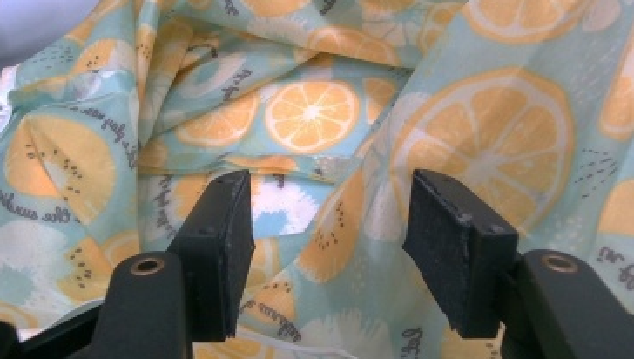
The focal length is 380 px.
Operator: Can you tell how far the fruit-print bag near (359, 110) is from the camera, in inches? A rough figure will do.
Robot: 8
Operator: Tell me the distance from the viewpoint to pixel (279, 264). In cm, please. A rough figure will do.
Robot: 16
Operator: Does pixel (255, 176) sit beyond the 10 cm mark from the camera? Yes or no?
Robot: yes
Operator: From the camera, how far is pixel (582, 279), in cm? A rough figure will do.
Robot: 6
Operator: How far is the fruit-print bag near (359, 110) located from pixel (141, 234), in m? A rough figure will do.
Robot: 0.12
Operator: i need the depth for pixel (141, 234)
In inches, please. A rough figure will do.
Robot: 7
